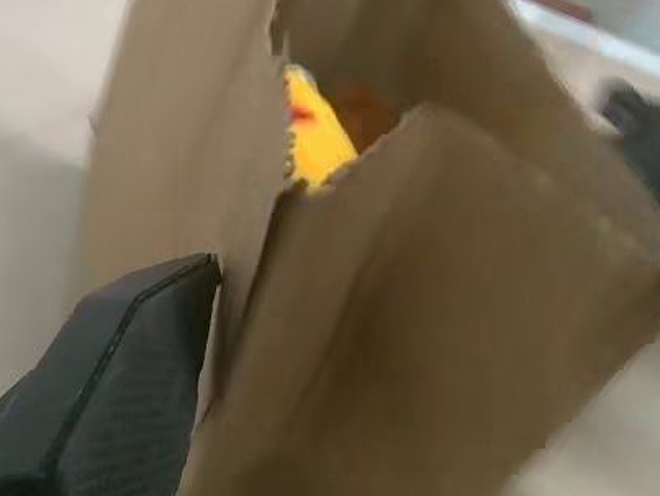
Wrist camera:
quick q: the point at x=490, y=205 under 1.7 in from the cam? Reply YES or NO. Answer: NO.
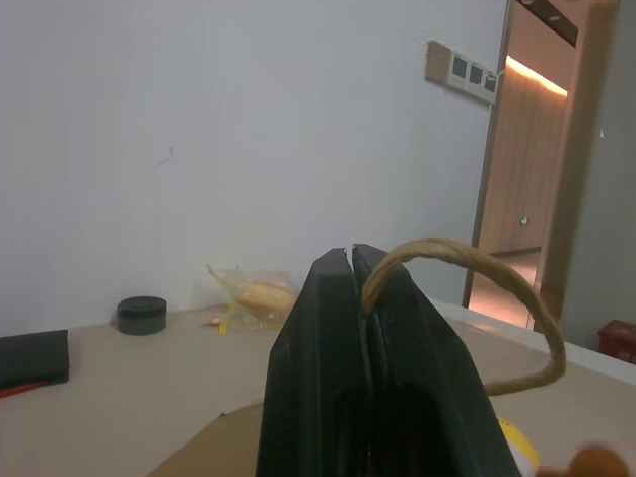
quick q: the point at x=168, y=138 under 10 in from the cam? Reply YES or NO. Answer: NO.
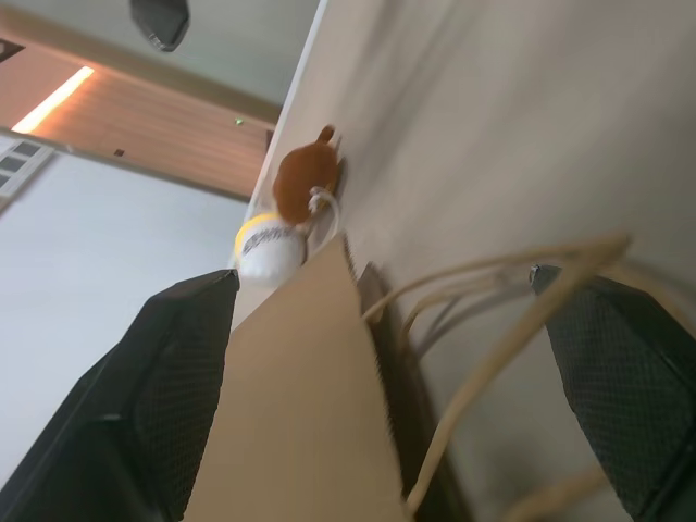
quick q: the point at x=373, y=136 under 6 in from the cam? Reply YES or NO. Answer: NO.
